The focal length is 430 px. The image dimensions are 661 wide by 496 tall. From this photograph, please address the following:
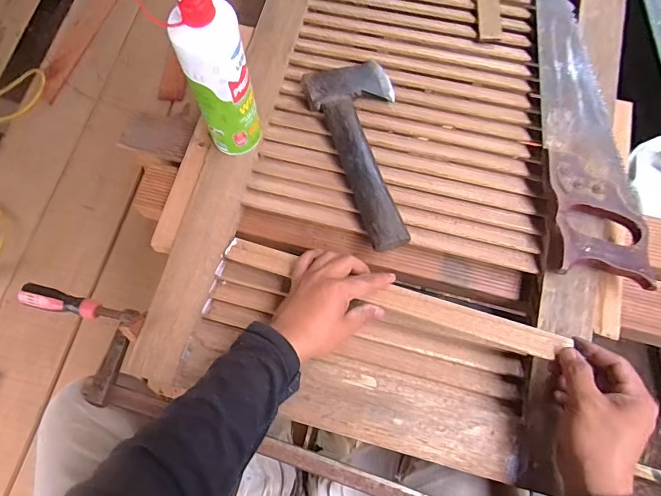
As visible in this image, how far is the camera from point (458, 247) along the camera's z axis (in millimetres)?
540

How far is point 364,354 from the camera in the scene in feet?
1.62

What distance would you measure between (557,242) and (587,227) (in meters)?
0.06

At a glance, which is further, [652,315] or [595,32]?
[595,32]

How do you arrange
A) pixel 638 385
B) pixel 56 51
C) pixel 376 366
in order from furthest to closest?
pixel 56 51 → pixel 376 366 → pixel 638 385

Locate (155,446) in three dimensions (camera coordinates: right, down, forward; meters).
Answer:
(-0.138, 0.157, 0.321)

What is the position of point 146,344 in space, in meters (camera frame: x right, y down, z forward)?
(-0.215, 0.113, 0.480)

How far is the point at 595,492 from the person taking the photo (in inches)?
14.39

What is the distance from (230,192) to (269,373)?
0.842 ft

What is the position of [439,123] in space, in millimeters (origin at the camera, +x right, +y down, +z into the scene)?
(145, -167, 603)

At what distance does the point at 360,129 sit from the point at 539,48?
0.899 ft

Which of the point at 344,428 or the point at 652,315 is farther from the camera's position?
the point at 652,315

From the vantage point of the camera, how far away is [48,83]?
1.13 meters

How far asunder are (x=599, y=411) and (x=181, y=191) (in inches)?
20.05

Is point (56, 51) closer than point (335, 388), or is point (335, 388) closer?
point (335, 388)

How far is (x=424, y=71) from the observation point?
0.63m

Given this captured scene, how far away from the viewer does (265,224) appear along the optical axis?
57.4 centimetres

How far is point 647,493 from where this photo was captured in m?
1.47

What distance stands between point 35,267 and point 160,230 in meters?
0.64

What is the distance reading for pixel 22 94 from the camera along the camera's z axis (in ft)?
3.71

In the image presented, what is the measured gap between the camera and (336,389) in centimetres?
46.7

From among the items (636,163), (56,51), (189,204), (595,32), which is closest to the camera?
(189,204)

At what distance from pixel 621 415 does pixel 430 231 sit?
0.27 metres
